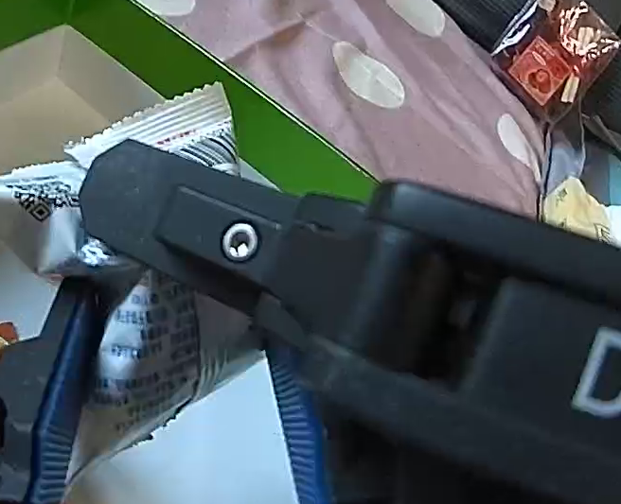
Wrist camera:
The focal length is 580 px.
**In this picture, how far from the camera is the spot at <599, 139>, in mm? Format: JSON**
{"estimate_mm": 634}

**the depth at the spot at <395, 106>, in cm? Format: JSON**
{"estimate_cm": 43.2}

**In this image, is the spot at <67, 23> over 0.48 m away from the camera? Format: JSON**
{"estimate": false}

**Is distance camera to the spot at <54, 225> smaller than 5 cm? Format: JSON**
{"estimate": false}

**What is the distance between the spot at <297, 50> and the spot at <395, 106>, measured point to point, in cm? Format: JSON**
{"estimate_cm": 8.6}

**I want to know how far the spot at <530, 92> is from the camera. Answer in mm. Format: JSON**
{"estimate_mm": 543}

